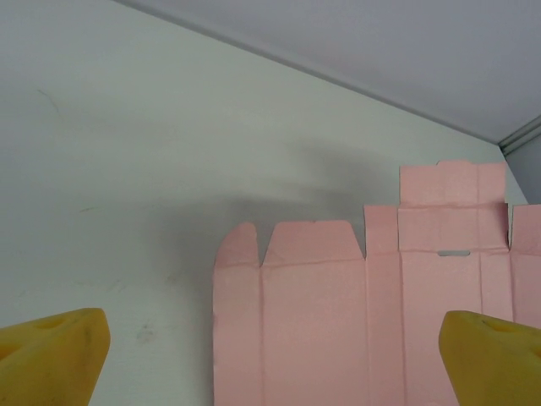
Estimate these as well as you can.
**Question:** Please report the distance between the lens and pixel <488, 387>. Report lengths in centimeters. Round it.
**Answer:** I'd say 7 cm.

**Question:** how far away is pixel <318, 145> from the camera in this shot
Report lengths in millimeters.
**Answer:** About 491 mm.

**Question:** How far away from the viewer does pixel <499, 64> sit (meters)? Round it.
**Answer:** Approximately 0.61 m.

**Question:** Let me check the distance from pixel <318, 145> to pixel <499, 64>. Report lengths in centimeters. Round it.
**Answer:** About 41 cm, straight-line.

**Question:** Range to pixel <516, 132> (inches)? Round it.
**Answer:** Somewhere near 30 in.

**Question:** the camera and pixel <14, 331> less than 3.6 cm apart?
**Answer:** No

